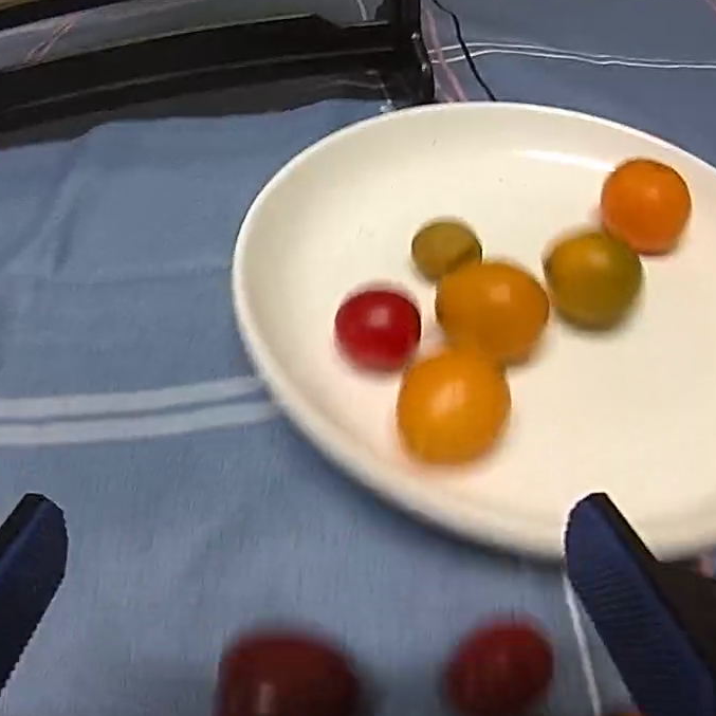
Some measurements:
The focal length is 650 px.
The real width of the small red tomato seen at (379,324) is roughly 30 mm.
